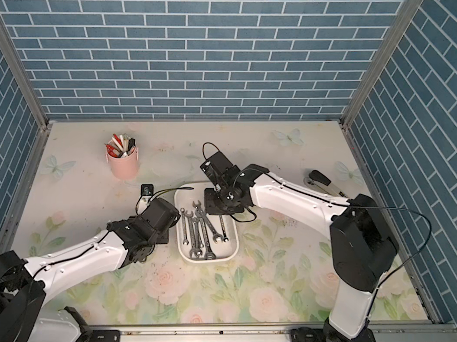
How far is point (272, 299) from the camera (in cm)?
82.6
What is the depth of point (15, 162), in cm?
108.7
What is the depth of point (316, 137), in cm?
119.6
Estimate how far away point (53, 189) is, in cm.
104.6
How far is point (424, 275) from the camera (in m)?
0.888
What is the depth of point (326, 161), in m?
1.121
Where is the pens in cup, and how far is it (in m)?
(122, 145), 1.032 m
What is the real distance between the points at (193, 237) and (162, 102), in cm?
52.3
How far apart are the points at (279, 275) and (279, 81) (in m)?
0.646
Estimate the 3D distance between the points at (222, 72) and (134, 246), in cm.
71.0
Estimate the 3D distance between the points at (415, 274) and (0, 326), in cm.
104.2
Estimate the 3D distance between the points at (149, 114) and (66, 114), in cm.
32.4
